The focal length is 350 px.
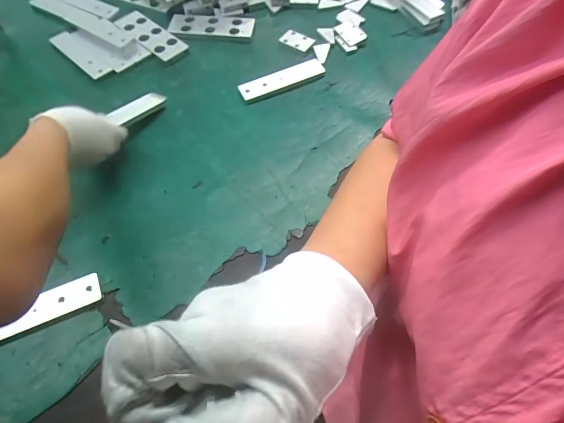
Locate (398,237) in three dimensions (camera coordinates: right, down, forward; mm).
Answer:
(70, 16, 212)

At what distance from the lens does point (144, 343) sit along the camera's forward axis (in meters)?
0.123

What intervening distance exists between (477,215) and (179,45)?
0.652 meters

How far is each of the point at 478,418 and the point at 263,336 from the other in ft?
0.332

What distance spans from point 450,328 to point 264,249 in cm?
33.0

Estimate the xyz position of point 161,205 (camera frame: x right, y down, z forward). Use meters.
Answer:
(-0.172, -0.009, 0.506)

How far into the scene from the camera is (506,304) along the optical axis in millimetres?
143

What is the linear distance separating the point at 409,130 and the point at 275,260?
0.845 ft

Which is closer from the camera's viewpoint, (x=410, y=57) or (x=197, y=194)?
(x=197, y=194)

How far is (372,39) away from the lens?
2.169 ft

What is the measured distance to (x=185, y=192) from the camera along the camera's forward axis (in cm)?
51.6

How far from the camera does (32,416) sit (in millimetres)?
375

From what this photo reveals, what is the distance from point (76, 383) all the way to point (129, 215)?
0.702 ft

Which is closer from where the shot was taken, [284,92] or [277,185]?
[277,185]

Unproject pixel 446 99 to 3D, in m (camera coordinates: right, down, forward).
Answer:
(0.086, -0.058, 0.184)

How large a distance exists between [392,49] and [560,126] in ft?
1.941

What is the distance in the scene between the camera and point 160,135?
561 millimetres

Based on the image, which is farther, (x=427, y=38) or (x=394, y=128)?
(x=427, y=38)

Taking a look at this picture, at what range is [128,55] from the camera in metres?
0.641

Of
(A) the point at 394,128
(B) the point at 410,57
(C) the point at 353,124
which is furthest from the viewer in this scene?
(B) the point at 410,57

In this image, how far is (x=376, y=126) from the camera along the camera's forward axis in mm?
574

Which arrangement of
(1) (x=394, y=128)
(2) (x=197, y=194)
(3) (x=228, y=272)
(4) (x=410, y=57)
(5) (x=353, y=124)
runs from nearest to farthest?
(1) (x=394, y=128), (3) (x=228, y=272), (2) (x=197, y=194), (5) (x=353, y=124), (4) (x=410, y=57)

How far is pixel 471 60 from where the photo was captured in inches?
6.87
